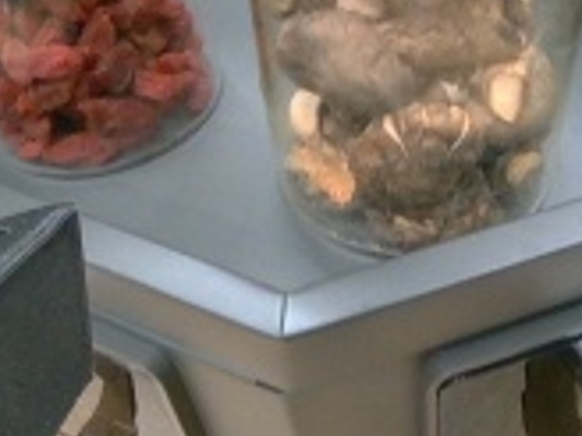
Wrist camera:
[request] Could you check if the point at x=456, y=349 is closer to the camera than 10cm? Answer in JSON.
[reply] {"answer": false}
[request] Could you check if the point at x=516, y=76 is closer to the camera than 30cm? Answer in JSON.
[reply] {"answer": true}
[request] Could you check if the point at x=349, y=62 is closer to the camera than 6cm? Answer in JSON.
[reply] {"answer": false}
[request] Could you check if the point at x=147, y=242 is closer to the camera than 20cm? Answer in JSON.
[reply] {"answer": true}
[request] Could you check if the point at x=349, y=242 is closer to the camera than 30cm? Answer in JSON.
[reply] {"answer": true}
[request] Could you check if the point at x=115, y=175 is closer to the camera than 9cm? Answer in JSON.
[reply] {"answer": false}
